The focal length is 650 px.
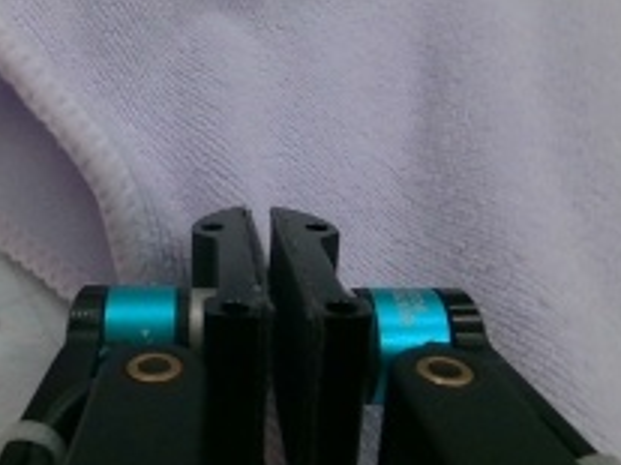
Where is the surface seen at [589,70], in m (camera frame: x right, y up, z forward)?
(0.070, 0.041, 0.181)

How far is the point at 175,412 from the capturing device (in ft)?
0.204

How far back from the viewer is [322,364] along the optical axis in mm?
77

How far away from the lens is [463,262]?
118 mm

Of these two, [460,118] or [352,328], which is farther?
[460,118]

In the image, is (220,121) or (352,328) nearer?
(352,328)

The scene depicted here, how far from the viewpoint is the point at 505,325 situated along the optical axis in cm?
11.1

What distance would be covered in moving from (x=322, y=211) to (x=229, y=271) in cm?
3.6

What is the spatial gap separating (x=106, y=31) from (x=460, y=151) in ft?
0.239

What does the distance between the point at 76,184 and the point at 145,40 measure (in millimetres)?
33

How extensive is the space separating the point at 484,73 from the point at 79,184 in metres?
0.101

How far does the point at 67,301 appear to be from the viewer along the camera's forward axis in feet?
0.306

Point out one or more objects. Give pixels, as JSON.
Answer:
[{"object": "rolled hem", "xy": [10, 100]}]

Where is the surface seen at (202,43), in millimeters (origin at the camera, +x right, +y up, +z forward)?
(-21, 36, 123)

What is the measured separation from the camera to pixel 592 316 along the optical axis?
123mm

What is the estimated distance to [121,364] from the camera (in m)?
0.068

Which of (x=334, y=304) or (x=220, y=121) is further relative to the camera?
(x=220, y=121)

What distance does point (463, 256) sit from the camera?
11.9 cm
